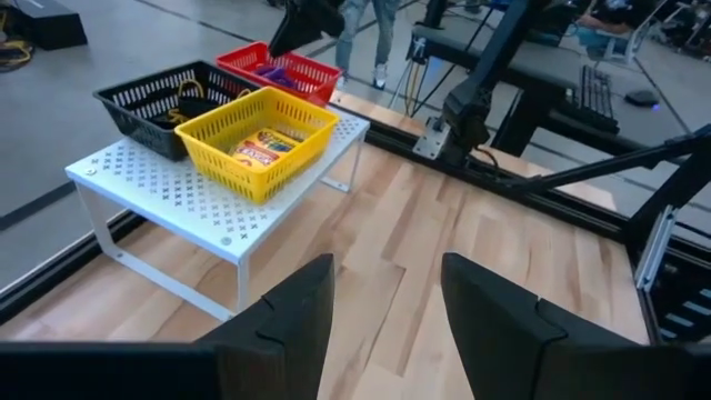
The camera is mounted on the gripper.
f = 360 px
[request] Tell me the distance from the camera to the surface at x=161, y=141. [millimeters] Answer in a sentence.
[reply] I'd estimate 376 mm.
[request] How far does the camera sit from the surface at x=494, y=280? [millimeters] Tell me briefly.
[reply] Somewhere near 86 mm.
[request] Relative to the camera, is the surface at x=241, y=339 nearer than the surface at x=357, y=337? Return a boolean.
[reply] True
[request] For this image, determine the depth of the surface at x=394, y=180. [millimeters] Tell me briefly.
[reply] Looks like 691 mm.
[request] distance between the surface at x=357, y=337 and the surface at x=494, y=280? [millimeters] Answer in a sentence.
[reply] The distance is about 383 mm.
[request] What's the range from the camera to the surface at x=477, y=217? [millimeters] Tell me briefly.
[reply] Approximately 656 mm.
[request] distance between the surface at x=477, y=217 and the surface at x=394, y=180? [millimeters] Tell me briefly.
[reply] Best guess: 166 mm.
